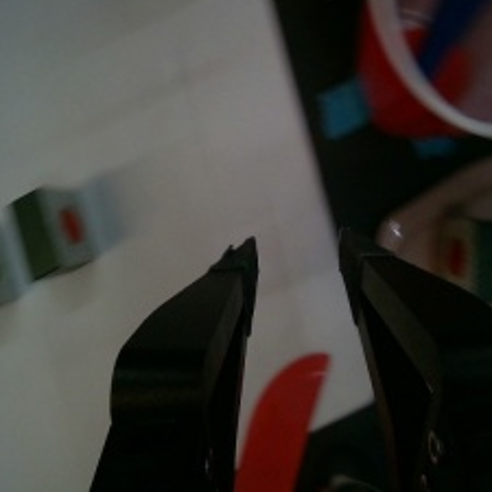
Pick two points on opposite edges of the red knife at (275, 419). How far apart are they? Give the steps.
True size ≈ 3.7 cm
Endpoints: (252, 413), (307, 429)
Apparent size = √((307 − 252)² + (429 − 413)²) = 57 px
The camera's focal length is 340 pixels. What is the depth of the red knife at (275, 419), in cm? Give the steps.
Distance from the camera = focal length × true size / apparent size = 340 × 3.7 / 57 = 22.1 cm
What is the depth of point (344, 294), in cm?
22.9
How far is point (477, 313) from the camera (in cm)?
8.0
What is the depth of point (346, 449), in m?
0.228
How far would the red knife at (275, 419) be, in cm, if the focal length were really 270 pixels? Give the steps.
Distance from the camera = focal length × true size / apparent size = 270 × 3.7 / 57 = 17.5 cm
